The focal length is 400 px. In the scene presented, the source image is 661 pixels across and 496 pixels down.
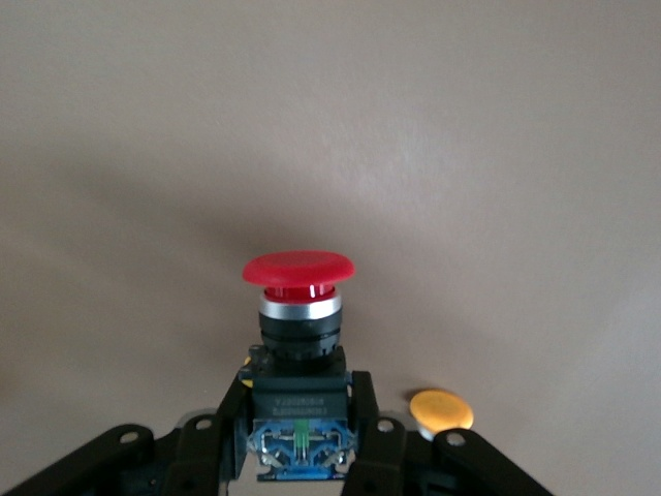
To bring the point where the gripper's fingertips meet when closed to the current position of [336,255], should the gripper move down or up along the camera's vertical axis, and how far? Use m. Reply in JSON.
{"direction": "up", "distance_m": 0.058}

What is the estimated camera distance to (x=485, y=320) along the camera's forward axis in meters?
0.264

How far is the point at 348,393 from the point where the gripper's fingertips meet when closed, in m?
0.038

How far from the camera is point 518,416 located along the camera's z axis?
276 millimetres

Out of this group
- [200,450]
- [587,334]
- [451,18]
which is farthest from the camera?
[587,334]

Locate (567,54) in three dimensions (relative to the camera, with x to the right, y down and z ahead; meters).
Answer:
(0.141, -0.117, 0.237)

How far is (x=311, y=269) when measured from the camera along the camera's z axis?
13.0 centimetres

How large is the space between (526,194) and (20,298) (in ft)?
1.094

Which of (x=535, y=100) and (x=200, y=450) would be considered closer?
(x=200, y=450)

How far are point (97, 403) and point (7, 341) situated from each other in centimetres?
7.1

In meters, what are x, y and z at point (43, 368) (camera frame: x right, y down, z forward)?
(-0.195, 0.080, 0.267)

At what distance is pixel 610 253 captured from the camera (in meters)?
0.257

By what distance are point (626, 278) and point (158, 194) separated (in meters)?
0.307

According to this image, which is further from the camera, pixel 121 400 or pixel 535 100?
pixel 121 400

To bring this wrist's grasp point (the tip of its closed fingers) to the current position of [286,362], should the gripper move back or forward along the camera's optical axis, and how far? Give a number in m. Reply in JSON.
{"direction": "back", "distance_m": 0.031}

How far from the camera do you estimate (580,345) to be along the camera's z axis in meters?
0.268

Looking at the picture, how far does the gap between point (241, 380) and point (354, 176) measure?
0.482 ft

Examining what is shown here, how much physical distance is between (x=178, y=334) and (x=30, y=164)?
0.139 meters

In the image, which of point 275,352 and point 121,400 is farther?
point 121,400

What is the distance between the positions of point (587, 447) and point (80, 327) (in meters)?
0.359

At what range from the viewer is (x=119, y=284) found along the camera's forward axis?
0.848ft

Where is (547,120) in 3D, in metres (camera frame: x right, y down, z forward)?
(0.132, -0.079, 0.243)

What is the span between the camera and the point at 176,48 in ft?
0.772

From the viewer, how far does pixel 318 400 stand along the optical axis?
5.14 inches

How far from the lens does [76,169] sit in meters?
0.246

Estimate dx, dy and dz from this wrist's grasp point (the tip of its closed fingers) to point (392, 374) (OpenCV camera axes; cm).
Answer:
(5.1, 2.5, 10.6)

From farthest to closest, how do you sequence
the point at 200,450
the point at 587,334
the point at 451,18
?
the point at 587,334 → the point at 451,18 → the point at 200,450
